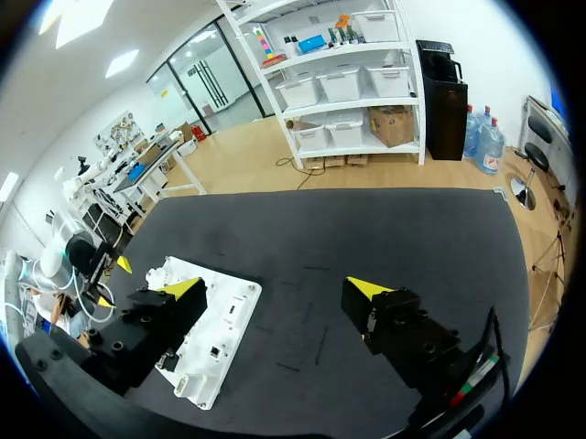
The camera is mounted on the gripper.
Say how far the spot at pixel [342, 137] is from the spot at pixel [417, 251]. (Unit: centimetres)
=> Somewhere around 136.7 cm.
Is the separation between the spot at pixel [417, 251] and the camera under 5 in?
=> No
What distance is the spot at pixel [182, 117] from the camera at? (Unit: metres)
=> The camera is 3.280 m from the spot at pixel [182, 117].
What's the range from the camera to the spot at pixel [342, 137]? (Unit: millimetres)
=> 1399 mm from the camera.
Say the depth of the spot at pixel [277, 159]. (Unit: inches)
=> That's 78.1 in.
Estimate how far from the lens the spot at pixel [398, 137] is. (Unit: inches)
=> Looks like 46.1 in.
